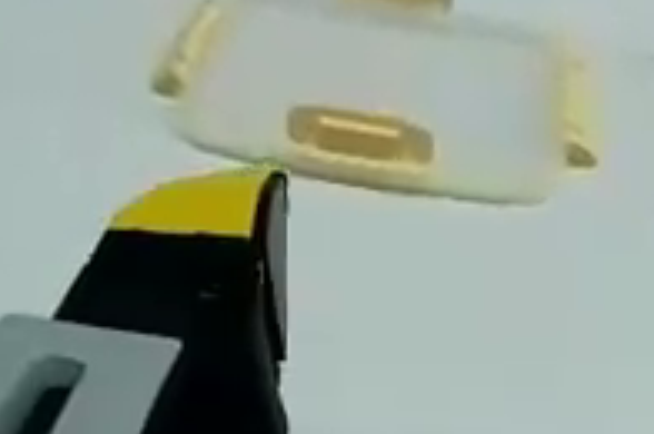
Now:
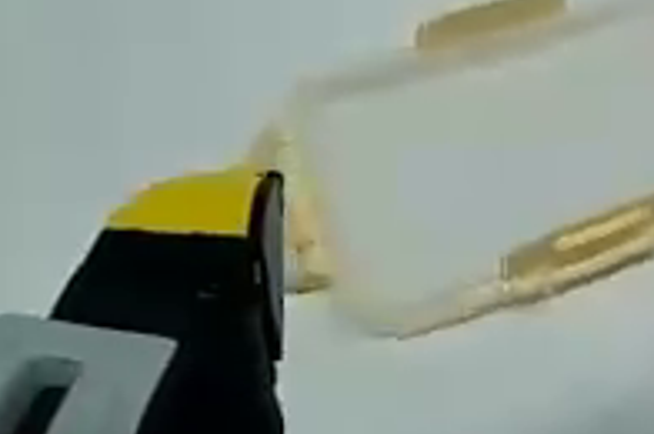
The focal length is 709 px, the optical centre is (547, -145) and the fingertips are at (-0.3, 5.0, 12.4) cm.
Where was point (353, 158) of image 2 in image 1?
[250, 40]
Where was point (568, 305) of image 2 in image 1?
[325, 188]
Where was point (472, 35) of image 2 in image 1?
out of view
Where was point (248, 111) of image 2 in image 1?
out of view
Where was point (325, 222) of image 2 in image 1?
[203, 59]
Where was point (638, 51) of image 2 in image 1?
[487, 63]
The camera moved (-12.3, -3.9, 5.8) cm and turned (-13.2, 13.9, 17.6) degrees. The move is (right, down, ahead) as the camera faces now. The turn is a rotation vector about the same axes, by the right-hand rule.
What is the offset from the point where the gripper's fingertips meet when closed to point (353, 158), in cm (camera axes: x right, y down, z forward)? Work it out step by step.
Match in image 1: (250, 40)
Lens distortion: large, but it mostly cancels out here
Without the rotation = (250, 40) rotated by (13.2, -13.9, -17.6) degrees = (100, 1)
Shift in x = 100 - 353 = -253 px
Pixels from centre = 100 - 547 = -447 px
Depth = (focal length × move right - pixels from centre × move ahead) / shift = (709 × (-12.3) - (-447) × 5.8) / (-253) = (-8720.7 - (-2592.6)) / (-253) = -6128.1 / (-253) = 24.2 cm
Right of the camera ≈ -7.3 cm
Down from the camera ≈ 11.4 cm
From the fingertips = (right, down, depth) - fingertips = (-7.3, 11.4, 24.2) - (-0.3, 5.0, 12.4) = (-7.0, 6.4, 11.8) cm
Between the fingers? no
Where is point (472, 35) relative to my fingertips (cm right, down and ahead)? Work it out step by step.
Match in image 1: out of view, so can't triangulate
Depth by eye ≈ 26.4 cm
Right of the camera ≈ -2.9 cm
Down from the camera ≈ 6.9 cm
From the fingertips = (right, down, depth) - fingertips = (-2.9, 6.9, 26.4) - (-0.3, 5.0, 12.4) = (-2.6, 1.9, 14.0) cm
Between the fingers? no
